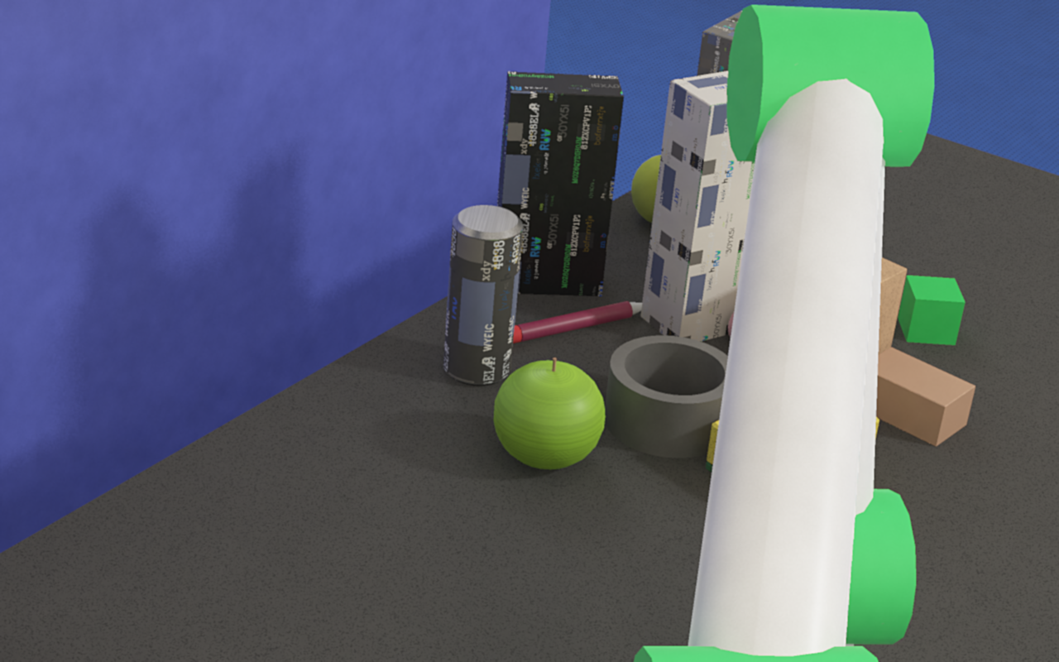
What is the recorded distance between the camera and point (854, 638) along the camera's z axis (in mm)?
919

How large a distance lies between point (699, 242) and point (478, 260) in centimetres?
19.6

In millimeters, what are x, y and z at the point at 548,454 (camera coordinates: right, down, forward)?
(13, 87, 1252)

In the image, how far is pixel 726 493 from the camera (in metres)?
0.742

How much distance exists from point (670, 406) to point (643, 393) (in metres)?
0.022

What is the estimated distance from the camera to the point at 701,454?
1317 mm

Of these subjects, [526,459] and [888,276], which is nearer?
[526,459]

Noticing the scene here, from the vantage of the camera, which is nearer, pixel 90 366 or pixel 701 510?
pixel 701 510

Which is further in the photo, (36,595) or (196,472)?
(196,472)

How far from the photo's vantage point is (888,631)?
0.915m

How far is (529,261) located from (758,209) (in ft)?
2.146

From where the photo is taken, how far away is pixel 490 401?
1359 millimetres

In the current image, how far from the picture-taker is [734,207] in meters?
1.410

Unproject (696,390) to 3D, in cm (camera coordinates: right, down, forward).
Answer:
(12.9, 4.6, 137.5)

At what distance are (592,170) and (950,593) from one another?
465 mm

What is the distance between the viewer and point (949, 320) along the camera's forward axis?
4.858 feet

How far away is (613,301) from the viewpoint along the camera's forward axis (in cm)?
151.2
